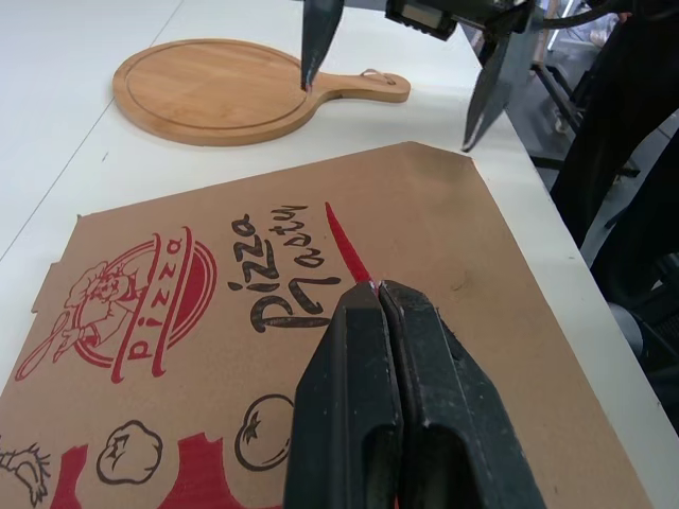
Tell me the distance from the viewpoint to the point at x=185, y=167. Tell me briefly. About 328 mm from the camera.
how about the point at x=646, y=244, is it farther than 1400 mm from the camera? No
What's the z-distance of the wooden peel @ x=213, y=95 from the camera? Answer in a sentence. It's roughly 387 mm from the lens.
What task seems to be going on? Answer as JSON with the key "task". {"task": "handling a pizza box"}
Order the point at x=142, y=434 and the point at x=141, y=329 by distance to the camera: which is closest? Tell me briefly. the point at x=142, y=434
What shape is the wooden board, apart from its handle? Round
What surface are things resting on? A white tabletop
